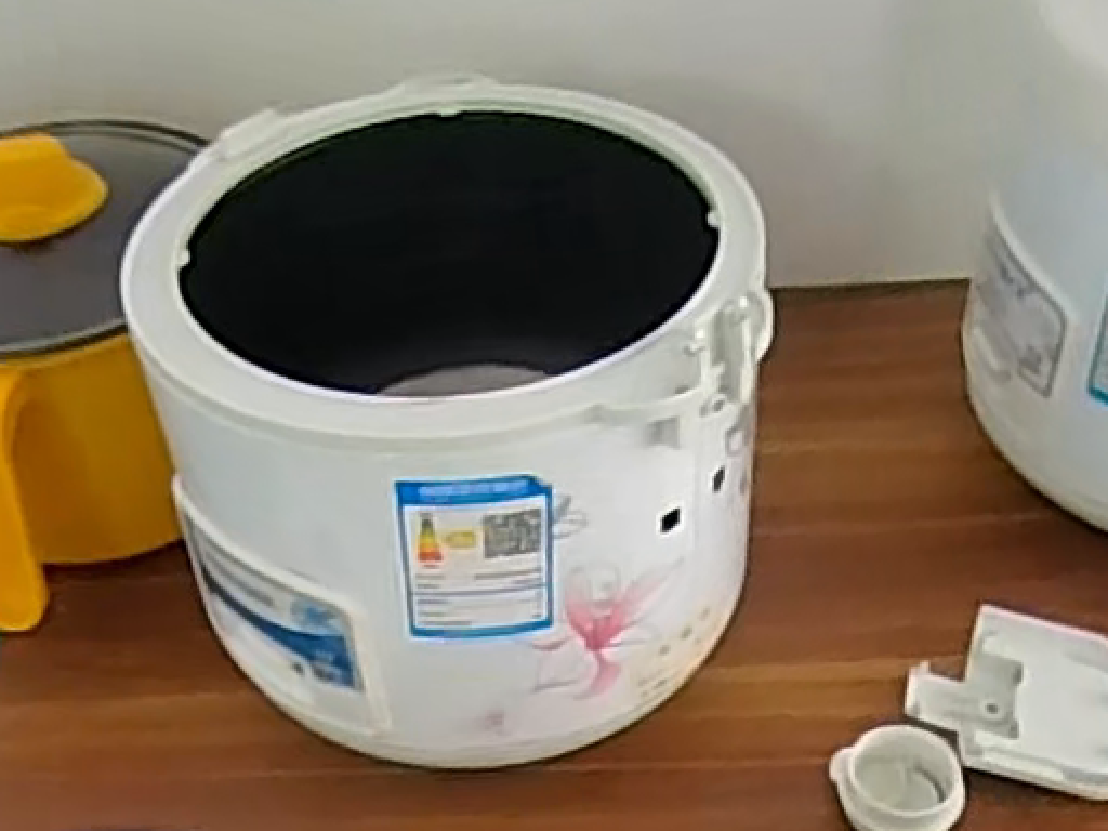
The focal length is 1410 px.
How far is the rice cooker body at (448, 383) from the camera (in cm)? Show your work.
Endpoints: (448, 82), (448, 767)
Real size ≈ 24.7 cm
Size in the image = 767 - 82 = 685 px
Distance = focal length · real size / size in the image = 1410 · 24.7 / 685 = 50.8 cm
